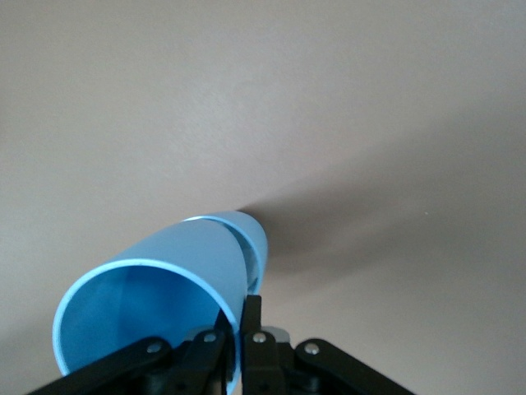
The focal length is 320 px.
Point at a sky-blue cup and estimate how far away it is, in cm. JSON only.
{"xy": [167, 287], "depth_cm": 20.9}
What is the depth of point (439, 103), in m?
0.284
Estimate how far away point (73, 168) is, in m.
0.342
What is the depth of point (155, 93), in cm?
31.7
